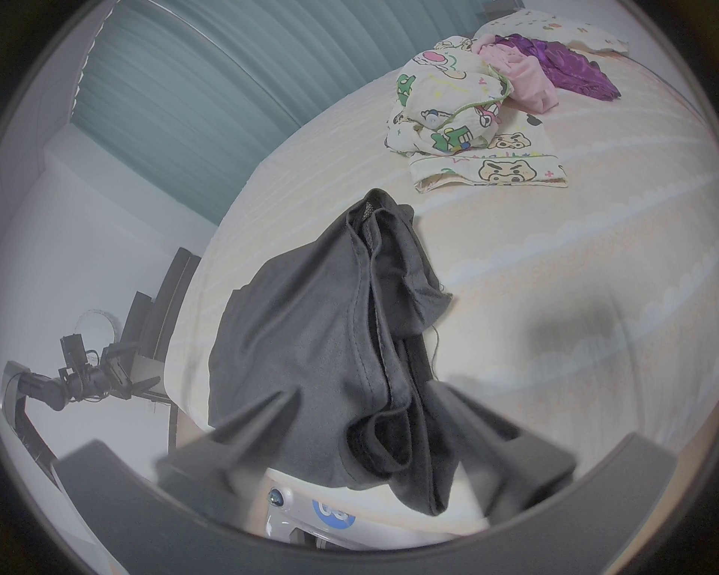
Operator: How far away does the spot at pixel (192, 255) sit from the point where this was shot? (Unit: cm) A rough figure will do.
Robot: 175 cm.
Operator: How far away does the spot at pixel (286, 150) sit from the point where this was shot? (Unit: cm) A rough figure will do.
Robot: 74 cm.
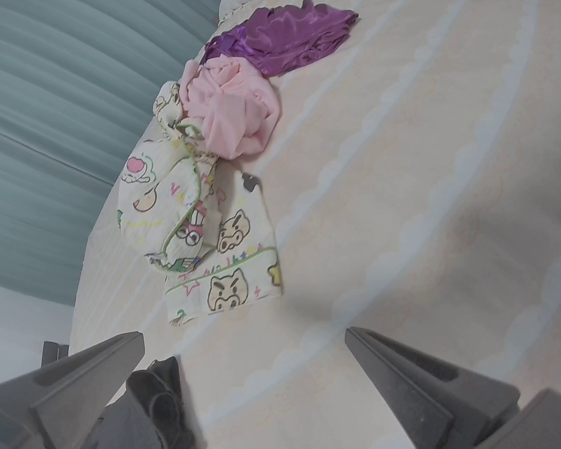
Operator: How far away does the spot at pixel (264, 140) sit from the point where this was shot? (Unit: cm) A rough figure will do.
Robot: 22 cm.
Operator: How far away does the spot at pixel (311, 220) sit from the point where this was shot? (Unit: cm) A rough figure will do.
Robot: 16 cm.
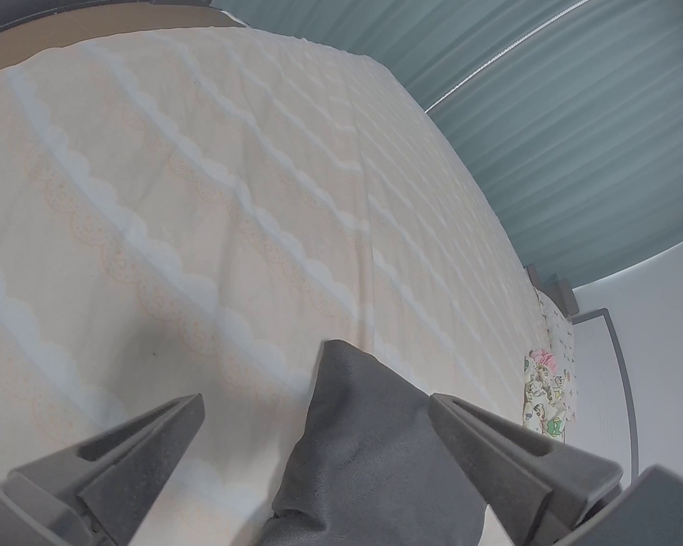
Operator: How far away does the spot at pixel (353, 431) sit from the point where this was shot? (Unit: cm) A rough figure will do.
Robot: 13 cm.
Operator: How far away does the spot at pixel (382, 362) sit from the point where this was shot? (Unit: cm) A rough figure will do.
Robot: 20 cm.
